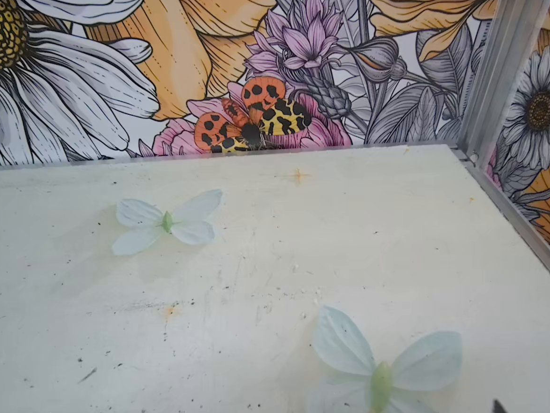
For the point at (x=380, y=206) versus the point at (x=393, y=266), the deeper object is the point at (x=380, y=206).
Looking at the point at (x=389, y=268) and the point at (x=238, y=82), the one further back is the point at (x=238, y=82).
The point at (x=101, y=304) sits 10.1 inches from the camera.
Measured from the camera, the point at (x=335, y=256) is 10.6 inches away.
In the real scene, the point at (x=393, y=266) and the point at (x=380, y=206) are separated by 3.0 inches, point to point.
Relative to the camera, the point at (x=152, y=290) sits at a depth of 10.3 inches.
